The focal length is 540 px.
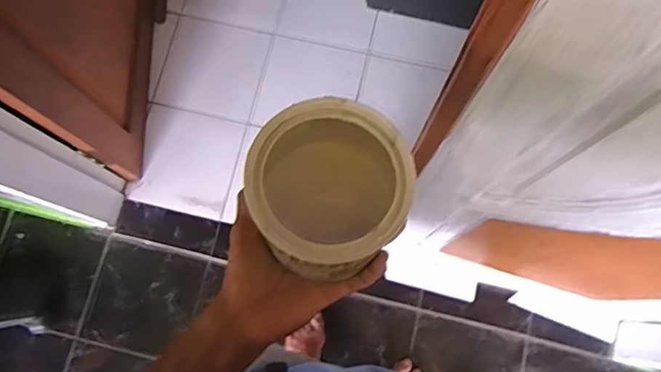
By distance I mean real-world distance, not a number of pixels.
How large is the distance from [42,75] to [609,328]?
1523mm

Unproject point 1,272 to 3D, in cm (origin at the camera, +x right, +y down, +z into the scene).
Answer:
(-99.3, 26.2, 161.1)

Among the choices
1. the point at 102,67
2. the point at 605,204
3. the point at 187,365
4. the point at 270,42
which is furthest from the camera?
the point at 270,42

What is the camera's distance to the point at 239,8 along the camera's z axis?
164.9cm

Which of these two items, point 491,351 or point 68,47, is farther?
point 491,351

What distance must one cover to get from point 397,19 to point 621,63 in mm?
1341

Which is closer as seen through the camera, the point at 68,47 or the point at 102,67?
the point at 68,47

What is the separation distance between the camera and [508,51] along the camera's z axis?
0.385 meters

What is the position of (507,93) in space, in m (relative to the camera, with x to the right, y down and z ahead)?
(0.146, -0.077, 0.443)

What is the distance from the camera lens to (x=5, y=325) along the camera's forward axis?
4.924 ft

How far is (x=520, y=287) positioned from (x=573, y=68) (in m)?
1.207

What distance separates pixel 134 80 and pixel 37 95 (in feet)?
1.247

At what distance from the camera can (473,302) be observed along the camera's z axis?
1463 millimetres

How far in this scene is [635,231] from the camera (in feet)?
2.266

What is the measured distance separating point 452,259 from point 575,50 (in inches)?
46.51

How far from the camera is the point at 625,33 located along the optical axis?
322mm

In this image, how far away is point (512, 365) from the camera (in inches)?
56.50

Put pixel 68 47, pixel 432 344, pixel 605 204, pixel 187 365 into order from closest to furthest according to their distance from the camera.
pixel 187 365
pixel 605 204
pixel 68 47
pixel 432 344

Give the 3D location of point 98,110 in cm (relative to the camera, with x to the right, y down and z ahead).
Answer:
(-59.1, -19.2, 136.3)

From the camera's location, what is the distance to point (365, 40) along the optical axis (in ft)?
5.348

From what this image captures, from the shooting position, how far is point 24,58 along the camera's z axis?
109.0 cm

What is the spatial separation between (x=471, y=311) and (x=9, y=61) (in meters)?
1.249

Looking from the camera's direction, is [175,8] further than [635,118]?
Yes
